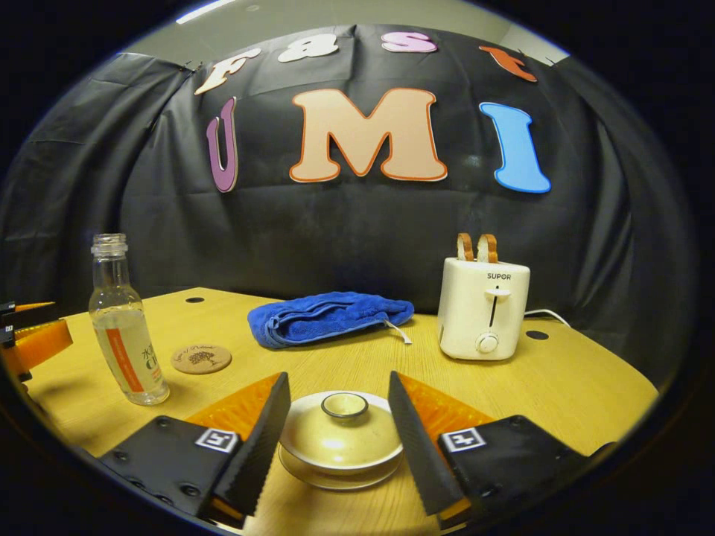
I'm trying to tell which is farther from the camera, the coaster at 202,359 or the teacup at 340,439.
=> The coaster.
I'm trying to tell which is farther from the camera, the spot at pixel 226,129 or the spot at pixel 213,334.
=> The spot at pixel 226,129.
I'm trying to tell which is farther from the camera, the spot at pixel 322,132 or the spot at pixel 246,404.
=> The spot at pixel 322,132.
